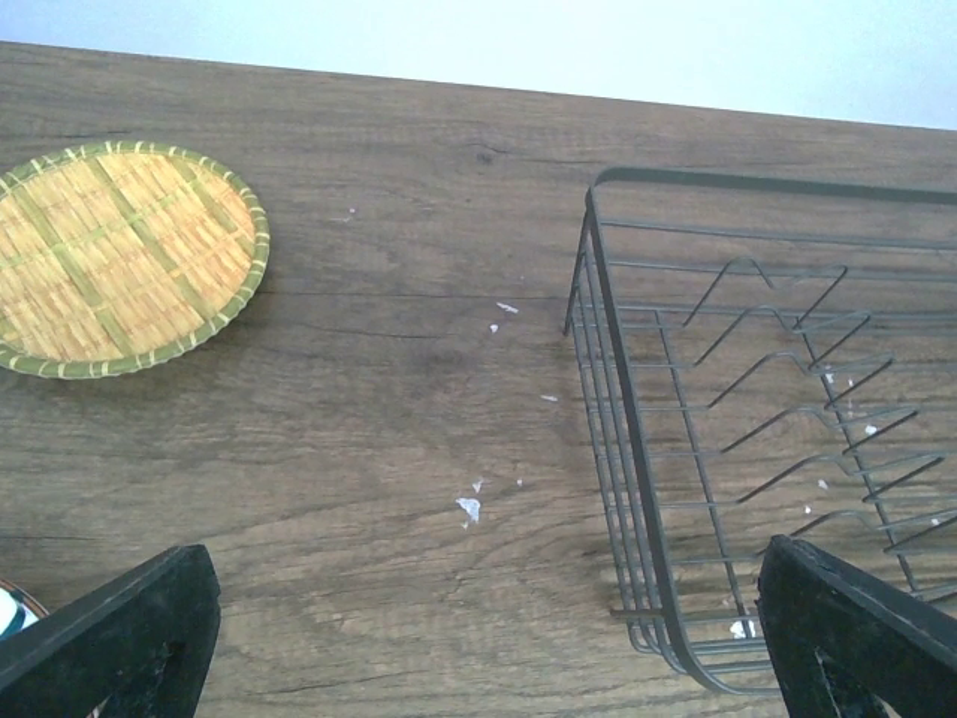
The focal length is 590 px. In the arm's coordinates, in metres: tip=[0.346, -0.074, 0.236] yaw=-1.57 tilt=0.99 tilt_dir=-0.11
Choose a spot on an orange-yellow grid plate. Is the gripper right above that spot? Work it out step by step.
Orange-yellow grid plate: at (135, 243)
Where the gripper would land: (418, 672)
Error right in the picture ≈ -0.193 m
Error up in the picture ≈ 0.240 m
Picture right, in the arm's axes = (cos(yaw), sin(yaw)) = (cos(-1.57), sin(-1.57)) = (0.001, -1.000)
Picture up, in the arm's axes = (-sin(yaw), cos(yaw)) = (1.000, 0.001)
Move = error right × picture right + error up × picture up = -0.193 × (0.001, -1.000) + 0.240 × (1.000, 0.001) = (0.240, 0.193) m
Goal = tip + move = (0.346, -0.074) + (0.240, 0.193) = (0.586, 0.119) m
Length of the move = √(0.240² + 0.193²) = 0.308 m
Lined up (within 0.02 m)? 0.308 ≥ 0.02, so no
